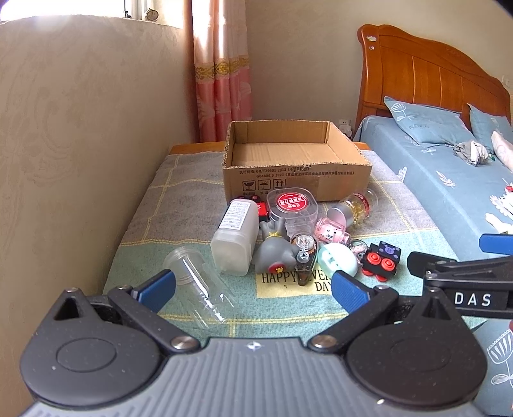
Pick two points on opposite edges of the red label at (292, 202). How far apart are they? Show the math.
Actual size ~ 4.8 cm
Opposite edges: (276, 202), (308, 202)
Apparent size = 308 - 276 = 32 px
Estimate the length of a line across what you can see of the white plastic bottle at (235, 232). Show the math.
Actual size ~ 10.0 cm
Opposite edges: (225, 273), (244, 199)
Apparent size = sqrt((244 - 225)**2 + (273 - 199)**2) = 76 px
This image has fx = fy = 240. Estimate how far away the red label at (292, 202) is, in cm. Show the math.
Distance from the camera = focal length * actual size / apparent size = 240 * 4.8 / 32 = 36.0 cm
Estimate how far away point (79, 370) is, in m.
0.038
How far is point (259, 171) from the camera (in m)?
0.362
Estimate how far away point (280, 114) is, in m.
1.449
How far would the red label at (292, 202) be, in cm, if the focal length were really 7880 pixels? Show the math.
Distance from the camera = focal length * actual size / apparent size = 7880 * 4.8 / 32 = 1182.0 cm
